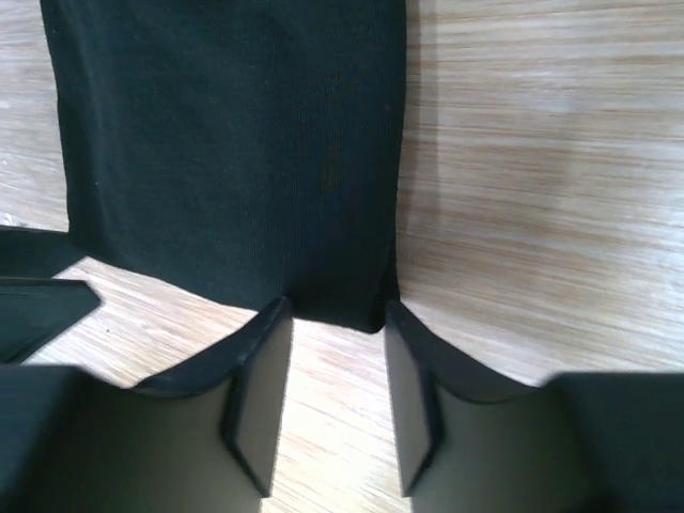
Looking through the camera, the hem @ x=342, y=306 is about 6.3 inches away.
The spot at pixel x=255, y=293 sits 6.9 inches from the camera.
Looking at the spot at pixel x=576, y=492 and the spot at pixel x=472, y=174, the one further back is the spot at pixel x=472, y=174.
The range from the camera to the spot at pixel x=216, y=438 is 2.6 inches.
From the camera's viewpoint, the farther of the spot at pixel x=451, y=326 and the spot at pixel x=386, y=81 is the spot at pixel x=451, y=326.
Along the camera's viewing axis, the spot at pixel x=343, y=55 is 5.0 inches out.
